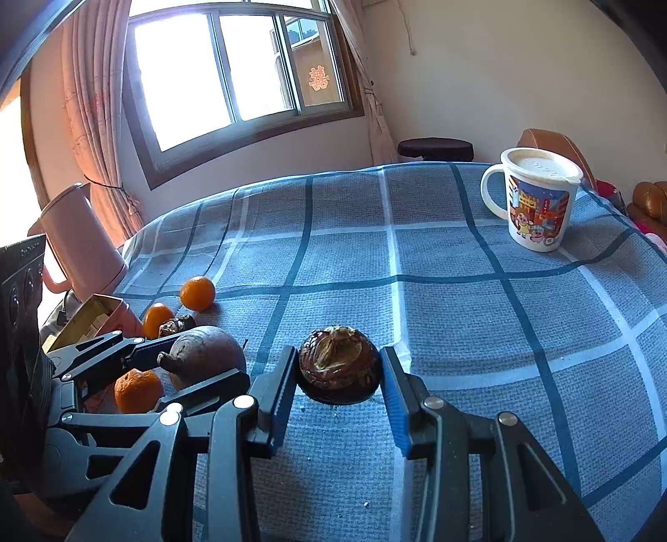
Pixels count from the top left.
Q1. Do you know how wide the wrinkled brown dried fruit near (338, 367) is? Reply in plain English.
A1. A grasp on the wrinkled brown dried fruit near (338, 367) requires a jaw opening of about 3.6 cm.

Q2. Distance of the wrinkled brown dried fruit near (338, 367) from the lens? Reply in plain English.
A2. From the lens, the wrinkled brown dried fruit near (338, 367) is about 10.2 cm away.

